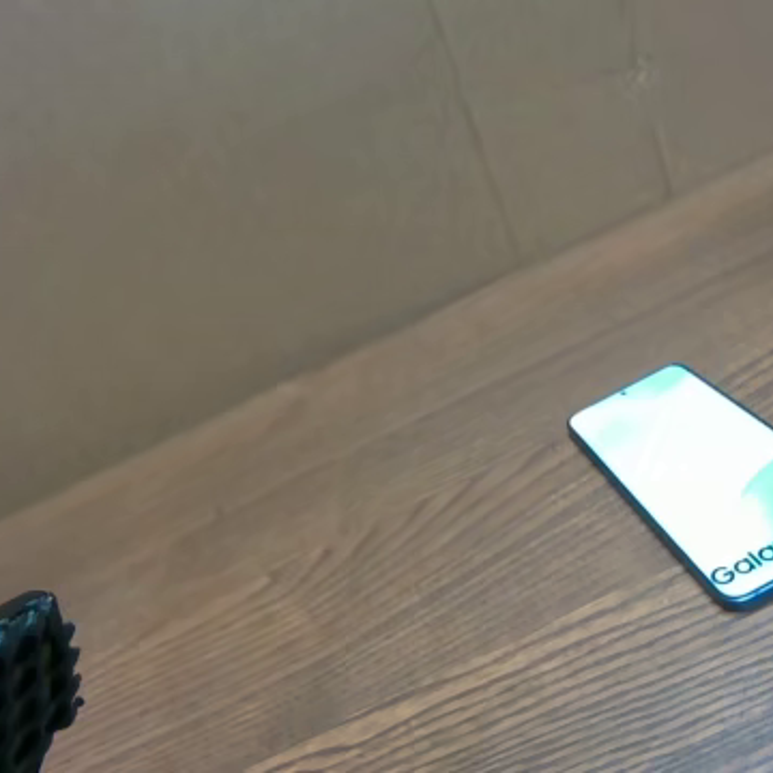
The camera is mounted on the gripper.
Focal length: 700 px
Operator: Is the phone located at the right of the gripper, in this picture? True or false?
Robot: true
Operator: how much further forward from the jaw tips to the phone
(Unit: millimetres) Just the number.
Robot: 176
